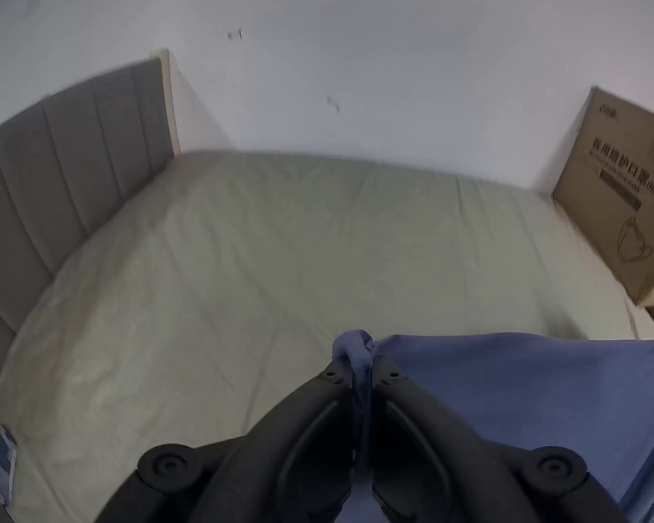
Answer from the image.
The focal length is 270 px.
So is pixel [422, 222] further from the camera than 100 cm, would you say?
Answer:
No
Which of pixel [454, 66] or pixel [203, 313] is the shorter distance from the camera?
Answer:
Pixel [203, 313]
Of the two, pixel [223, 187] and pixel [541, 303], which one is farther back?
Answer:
Pixel [223, 187]
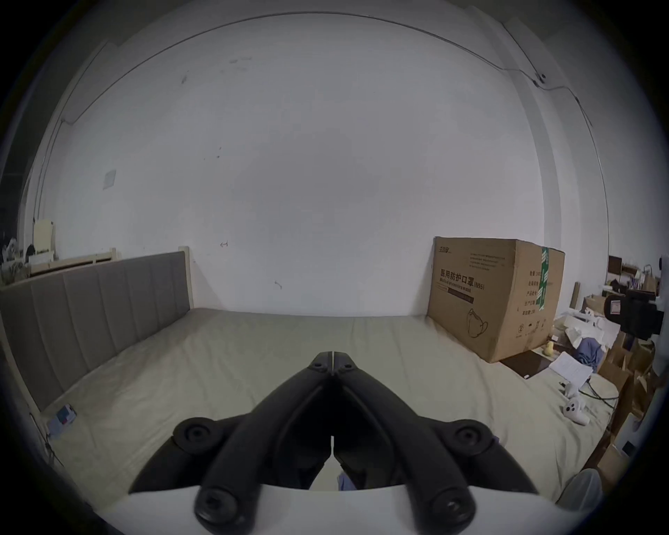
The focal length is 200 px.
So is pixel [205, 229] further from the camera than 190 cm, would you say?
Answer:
No
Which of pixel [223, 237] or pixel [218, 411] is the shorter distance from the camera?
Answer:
Pixel [218, 411]
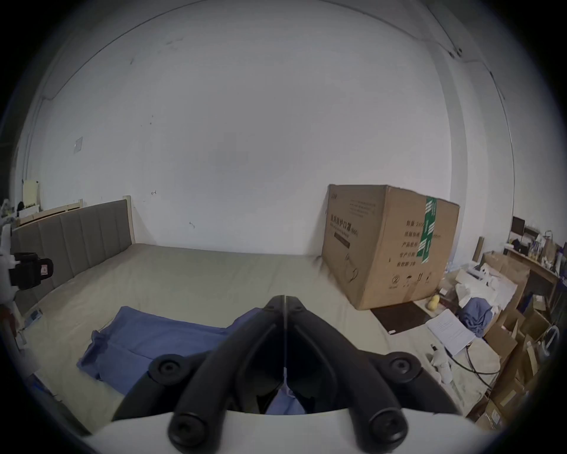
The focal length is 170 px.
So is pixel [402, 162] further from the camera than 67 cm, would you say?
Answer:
Yes
